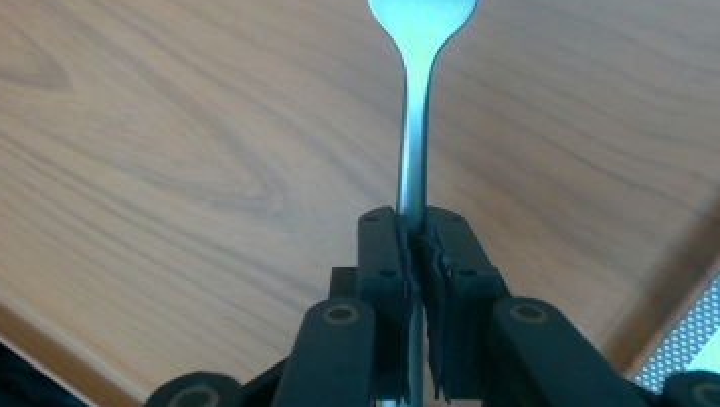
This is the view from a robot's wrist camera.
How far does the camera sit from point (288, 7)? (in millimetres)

around 150 millimetres

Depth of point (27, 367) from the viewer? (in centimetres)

around 29 centimetres

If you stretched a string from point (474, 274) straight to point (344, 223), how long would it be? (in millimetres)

around 82 millimetres

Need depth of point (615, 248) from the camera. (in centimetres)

around 13 centimetres

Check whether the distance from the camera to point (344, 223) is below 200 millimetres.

yep

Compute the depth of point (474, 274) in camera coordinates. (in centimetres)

around 8 centimetres

